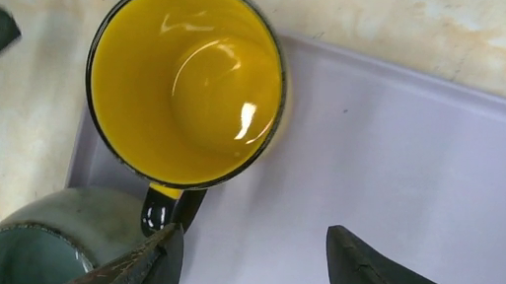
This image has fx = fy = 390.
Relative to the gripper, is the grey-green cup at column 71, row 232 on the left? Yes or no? Yes.
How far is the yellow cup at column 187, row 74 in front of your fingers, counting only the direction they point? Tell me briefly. Roughly 12.7 centimeters.
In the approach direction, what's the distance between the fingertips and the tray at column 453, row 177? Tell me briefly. Something like 7.2 centimeters.
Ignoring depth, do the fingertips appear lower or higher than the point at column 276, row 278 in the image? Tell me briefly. The fingertips are higher in the image.
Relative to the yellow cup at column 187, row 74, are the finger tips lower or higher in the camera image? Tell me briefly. In the camera image, the finger tips appear lower than the yellow cup at column 187, row 74.
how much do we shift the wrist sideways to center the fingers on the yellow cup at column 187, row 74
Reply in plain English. 4.4 centimeters left to line up with the yellow cup at column 187, row 74.
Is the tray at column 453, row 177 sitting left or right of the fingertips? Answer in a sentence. That's right.
